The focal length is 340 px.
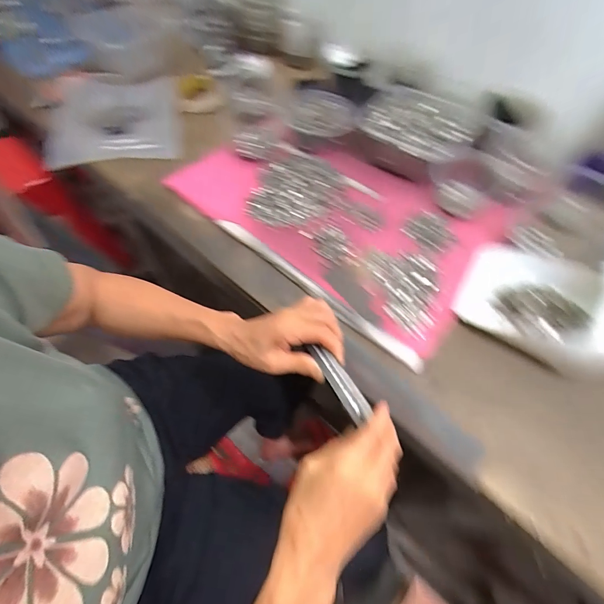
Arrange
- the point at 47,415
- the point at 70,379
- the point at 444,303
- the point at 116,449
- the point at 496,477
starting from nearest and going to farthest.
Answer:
1. the point at 47,415
2. the point at 70,379
3. the point at 116,449
4. the point at 496,477
5. the point at 444,303

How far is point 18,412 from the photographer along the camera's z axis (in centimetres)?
23.4

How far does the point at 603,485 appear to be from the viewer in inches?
14.83

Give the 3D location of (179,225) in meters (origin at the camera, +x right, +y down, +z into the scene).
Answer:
(-0.207, -0.129, 0.571)

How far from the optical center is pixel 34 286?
0.289 meters

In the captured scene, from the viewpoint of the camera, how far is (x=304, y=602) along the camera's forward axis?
0.239 meters

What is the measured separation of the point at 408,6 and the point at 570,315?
48.3 centimetres

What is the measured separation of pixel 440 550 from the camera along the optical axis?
33.72 inches

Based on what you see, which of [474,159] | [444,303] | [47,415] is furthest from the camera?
[474,159]

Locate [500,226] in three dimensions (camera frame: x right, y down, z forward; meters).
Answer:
(0.321, -0.122, 0.546)

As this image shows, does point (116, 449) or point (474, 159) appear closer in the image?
point (116, 449)

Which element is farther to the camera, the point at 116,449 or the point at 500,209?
the point at 500,209

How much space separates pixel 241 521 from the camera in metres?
0.468

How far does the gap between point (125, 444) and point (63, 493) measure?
7.6cm

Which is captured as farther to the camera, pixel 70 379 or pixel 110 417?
pixel 110 417

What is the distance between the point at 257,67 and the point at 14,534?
88.0 cm

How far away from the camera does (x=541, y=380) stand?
1.415 feet

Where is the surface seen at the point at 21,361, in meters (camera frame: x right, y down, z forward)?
(-0.202, 0.043, 0.244)

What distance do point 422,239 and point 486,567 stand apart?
82.2 cm

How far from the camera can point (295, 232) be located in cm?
55.2

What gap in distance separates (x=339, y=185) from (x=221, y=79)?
0.418m

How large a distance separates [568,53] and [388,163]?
1.763ft

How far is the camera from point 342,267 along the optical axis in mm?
525
